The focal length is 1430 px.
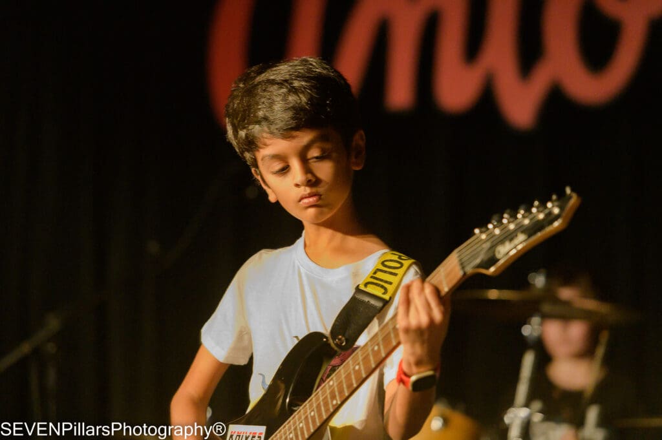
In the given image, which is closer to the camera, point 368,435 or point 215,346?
point 368,435

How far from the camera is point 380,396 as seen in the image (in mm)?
2934

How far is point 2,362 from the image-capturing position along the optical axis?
17.8 ft

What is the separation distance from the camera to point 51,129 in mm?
5738

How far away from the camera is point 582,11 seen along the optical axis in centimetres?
449

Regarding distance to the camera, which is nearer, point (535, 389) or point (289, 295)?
point (289, 295)

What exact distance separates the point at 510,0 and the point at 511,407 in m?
1.31

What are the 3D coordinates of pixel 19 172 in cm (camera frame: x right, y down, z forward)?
(-124, -19, 570)

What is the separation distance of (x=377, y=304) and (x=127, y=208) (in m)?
2.89

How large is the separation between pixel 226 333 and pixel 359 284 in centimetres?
51

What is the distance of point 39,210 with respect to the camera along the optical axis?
18.6 feet

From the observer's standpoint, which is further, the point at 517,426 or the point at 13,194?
the point at 13,194

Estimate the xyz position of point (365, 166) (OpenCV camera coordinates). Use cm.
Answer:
(12, -18, 491)

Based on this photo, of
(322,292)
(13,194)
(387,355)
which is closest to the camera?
(387,355)

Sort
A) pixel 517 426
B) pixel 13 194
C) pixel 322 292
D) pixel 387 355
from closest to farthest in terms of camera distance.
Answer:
pixel 387 355 < pixel 322 292 < pixel 517 426 < pixel 13 194

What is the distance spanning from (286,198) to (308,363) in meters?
0.36

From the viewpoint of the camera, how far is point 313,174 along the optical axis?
2961 mm

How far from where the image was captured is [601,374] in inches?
172

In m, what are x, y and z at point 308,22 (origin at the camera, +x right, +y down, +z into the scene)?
(-0.08, -0.72, 5.20)

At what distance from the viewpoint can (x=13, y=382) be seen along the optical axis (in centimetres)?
557

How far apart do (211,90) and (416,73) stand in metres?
1.00

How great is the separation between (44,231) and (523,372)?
6.99ft

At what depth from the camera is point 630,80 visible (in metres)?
4.35
